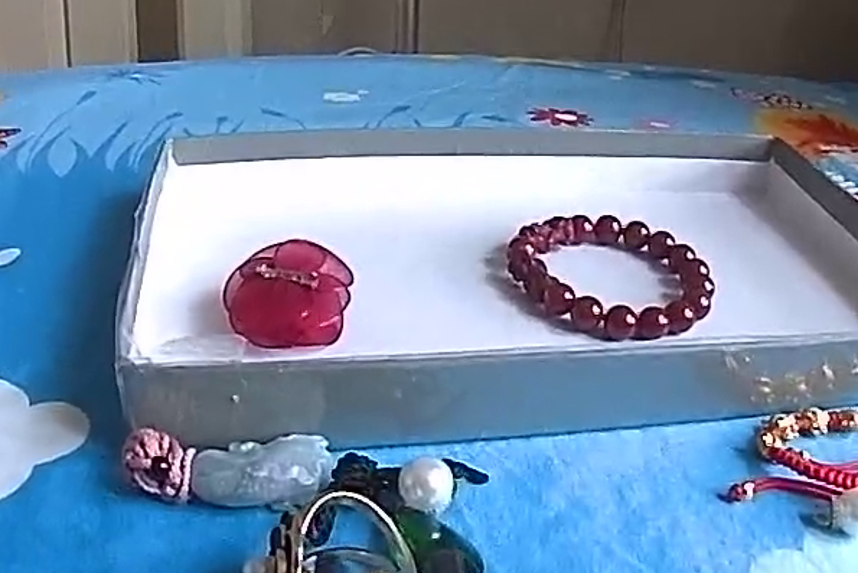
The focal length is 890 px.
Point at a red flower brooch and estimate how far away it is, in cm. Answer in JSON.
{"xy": [289, 293], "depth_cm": 27.2}
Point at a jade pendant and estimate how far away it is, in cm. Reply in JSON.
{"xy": [271, 464], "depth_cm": 22.5}
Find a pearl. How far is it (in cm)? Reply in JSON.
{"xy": [430, 485], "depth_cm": 21.8}
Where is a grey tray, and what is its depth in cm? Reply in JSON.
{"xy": [538, 391], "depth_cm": 24.3}
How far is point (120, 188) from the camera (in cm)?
39.0
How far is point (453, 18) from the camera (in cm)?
88.3
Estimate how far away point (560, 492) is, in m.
0.236
